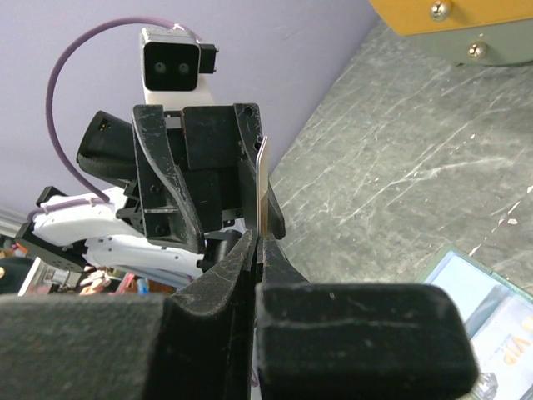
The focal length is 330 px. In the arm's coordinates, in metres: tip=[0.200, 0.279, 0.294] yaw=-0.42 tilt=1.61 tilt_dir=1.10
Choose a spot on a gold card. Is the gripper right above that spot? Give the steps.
Gold card: at (518, 327)
Spot straight below the gripper: (518, 357)
Error right in the image ~ 0.010 m
Error up in the image ~ 0.023 m
Image right, in the arm's axes = (cos(yaw), sin(yaw)) = (cos(-0.42), sin(-0.42)) = (0.913, -0.408)
Image up, in the arm's axes = (-sin(yaw), cos(yaw)) = (0.408, 0.913)
Move = error right * image right + error up * image up = 0.010 * (0.913, -0.408) + 0.023 * (0.408, 0.913) = (0.019, 0.017) m
Goal = tip + move = (0.200, 0.279) + (0.019, 0.017) = (0.219, 0.296) m
Distance to move = sqrt(0.019**2 + 0.017**2) = 0.025 m
Lined up (within 0.02 m)? 0.025 >= 0.02, so no
